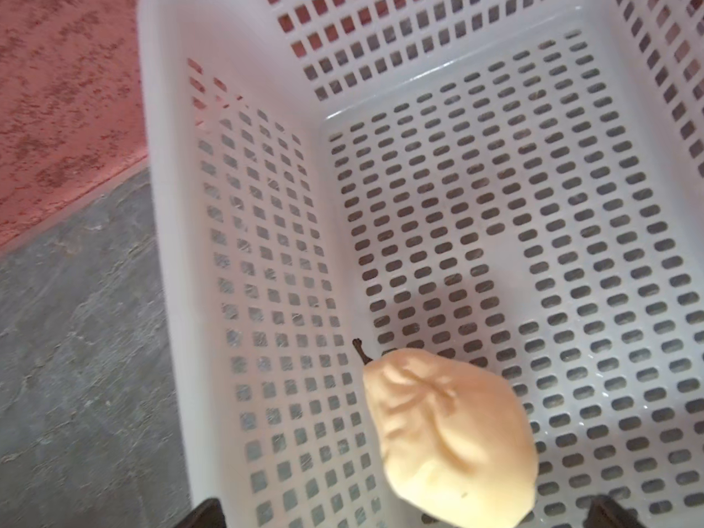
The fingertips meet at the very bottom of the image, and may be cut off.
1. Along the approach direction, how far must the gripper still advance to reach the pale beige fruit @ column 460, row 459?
Approx. 4.6 cm.
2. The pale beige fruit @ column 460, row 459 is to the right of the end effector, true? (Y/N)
Y
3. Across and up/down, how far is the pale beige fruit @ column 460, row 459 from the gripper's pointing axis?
Right: 2.3 cm and down: 2.8 cm.
